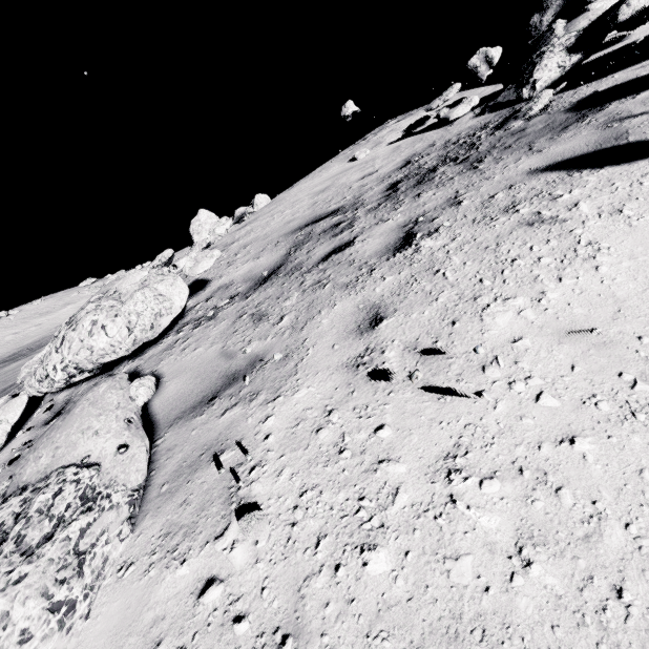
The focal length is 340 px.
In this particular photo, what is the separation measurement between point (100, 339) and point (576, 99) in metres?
7.26

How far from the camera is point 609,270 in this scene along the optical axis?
197 cm

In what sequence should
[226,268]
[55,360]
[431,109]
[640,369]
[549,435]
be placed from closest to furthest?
[549,435], [640,369], [55,360], [226,268], [431,109]

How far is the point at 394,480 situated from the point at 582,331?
49.4 inches

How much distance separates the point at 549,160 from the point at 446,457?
3709mm

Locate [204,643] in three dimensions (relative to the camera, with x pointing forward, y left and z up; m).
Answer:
(1.17, 0.42, -1.10)

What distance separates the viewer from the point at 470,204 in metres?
3.54

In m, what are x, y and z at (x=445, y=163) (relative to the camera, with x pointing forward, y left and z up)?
(5.50, -1.99, 2.65)

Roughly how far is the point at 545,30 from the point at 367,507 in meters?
10.5

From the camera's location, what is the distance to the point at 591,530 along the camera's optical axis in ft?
3.56

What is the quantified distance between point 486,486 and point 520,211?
97.8 inches

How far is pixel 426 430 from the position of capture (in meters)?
1.59

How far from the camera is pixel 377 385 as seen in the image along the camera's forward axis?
1.94 meters

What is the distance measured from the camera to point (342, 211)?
5.82 meters

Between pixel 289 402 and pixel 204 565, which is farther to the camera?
pixel 289 402

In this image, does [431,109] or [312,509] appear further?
[431,109]

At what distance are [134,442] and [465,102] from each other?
383 inches

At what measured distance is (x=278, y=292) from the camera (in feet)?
13.1

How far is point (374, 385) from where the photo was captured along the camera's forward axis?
6.40 ft

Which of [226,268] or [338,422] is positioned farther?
[226,268]

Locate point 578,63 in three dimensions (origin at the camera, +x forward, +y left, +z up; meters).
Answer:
(6.08, -4.63, 4.76)

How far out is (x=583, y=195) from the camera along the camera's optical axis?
2623 mm

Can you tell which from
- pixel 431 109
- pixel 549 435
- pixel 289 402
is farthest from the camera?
pixel 431 109
